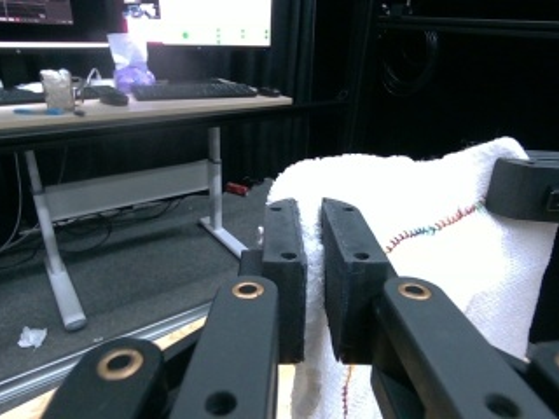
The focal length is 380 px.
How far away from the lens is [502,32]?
1.012 metres

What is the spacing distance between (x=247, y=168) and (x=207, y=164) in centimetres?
66.6

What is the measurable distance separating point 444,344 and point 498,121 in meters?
1.293

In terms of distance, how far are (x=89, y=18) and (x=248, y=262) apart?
1555 mm

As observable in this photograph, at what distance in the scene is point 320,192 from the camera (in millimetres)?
103

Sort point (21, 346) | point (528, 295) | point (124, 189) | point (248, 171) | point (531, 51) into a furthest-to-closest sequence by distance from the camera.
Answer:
1. point (248, 171)
2. point (124, 189)
3. point (21, 346)
4. point (531, 51)
5. point (528, 295)

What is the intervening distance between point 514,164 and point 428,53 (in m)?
1.298

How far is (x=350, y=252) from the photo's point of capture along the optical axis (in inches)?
3.11

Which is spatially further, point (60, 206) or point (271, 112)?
point (60, 206)

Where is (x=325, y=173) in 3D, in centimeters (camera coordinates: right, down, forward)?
(1.3, -1.0, 11.2)

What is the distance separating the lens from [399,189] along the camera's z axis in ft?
0.446

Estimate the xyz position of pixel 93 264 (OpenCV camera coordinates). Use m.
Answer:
(-0.813, 0.240, 1.633)

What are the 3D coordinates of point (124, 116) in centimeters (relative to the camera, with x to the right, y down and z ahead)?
(-43.2, -26.1, 104.8)

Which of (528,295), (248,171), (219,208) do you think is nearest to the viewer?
(528,295)

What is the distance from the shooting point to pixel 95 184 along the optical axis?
1.519 metres

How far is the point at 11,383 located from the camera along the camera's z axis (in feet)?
3.576

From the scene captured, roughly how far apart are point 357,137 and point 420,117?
0.241 metres

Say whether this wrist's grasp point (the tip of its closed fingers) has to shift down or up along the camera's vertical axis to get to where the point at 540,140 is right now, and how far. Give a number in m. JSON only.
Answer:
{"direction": "up", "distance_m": 0.200}

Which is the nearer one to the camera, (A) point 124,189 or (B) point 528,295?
(B) point 528,295

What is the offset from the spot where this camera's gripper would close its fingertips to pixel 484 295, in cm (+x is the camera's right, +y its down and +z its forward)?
(7.6, 2.7, 4.0)

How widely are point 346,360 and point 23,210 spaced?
1975mm

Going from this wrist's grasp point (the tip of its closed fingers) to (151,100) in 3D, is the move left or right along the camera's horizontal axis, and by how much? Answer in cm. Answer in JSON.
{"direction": "left", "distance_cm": 43.5}

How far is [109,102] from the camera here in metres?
1.162

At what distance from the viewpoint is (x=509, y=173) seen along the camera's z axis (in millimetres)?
147

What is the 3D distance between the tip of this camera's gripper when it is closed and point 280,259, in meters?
0.036

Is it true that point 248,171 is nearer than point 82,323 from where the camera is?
No

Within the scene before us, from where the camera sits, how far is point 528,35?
0.966 meters
